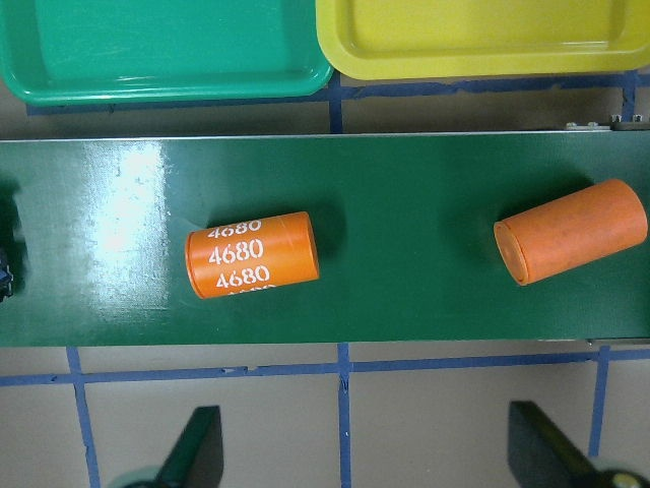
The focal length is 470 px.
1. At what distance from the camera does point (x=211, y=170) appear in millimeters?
About 321 mm
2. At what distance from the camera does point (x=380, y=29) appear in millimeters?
About 361 mm
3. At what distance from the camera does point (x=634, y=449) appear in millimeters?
About 451 mm
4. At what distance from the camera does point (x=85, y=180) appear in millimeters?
About 322 mm
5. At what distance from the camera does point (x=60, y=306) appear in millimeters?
About 340 mm
